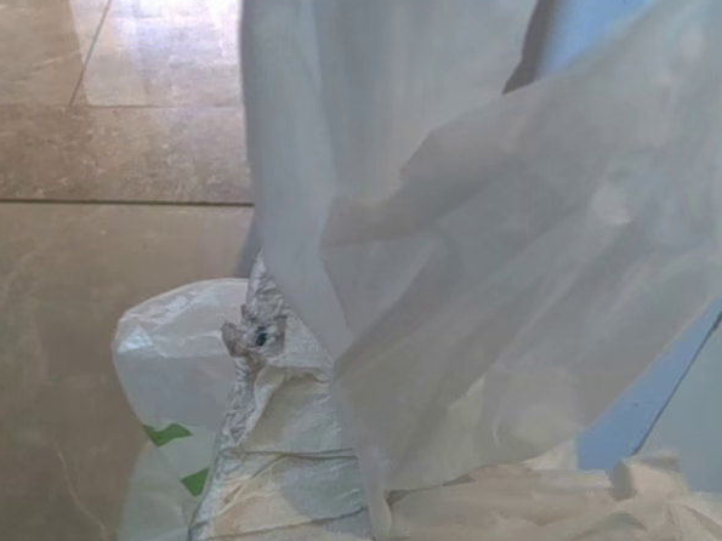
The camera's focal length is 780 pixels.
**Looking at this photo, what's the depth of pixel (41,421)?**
Approx. 843 mm.

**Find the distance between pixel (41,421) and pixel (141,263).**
Approx. 264 mm.

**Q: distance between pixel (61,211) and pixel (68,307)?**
Approx. 192 mm.

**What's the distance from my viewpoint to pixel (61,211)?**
Approx. 1092 mm.

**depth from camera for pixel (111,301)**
Approx. 981 mm.

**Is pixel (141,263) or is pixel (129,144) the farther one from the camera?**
Pixel (129,144).

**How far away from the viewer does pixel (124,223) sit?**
Approx. 1082 mm.

